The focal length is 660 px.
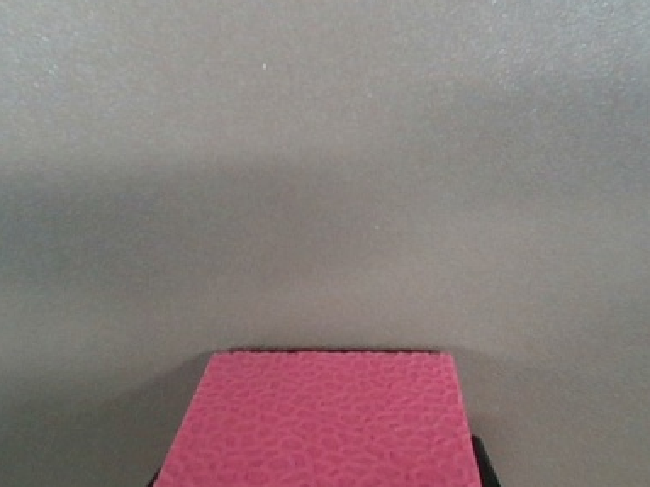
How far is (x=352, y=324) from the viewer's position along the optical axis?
17.1 cm

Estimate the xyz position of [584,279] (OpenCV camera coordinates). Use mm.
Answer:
(67, 9, 165)

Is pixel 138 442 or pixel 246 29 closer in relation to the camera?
pixel 246 29

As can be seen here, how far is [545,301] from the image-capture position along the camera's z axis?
167mm

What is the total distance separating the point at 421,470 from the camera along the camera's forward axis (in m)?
0.12

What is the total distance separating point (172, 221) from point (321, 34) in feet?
0.19

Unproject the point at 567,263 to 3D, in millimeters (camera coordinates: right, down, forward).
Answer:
(62, 5, 164)

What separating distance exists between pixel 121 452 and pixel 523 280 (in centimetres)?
11.7

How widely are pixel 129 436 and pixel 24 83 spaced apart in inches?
3.73

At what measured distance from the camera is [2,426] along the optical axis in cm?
18.3

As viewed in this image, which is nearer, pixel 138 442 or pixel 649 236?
pixel 649 236

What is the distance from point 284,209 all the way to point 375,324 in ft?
0.12

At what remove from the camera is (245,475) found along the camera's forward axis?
0.12 m

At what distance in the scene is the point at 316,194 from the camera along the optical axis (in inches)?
6.47

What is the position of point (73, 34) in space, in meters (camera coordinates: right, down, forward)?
(-0.060, -0.050, 0.160)

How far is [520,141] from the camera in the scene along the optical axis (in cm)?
15.8

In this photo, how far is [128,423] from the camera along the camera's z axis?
18.1cm

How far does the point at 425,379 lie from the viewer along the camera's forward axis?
0.505 ft

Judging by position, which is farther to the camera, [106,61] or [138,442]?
[138,442]

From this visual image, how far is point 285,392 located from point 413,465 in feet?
0.12
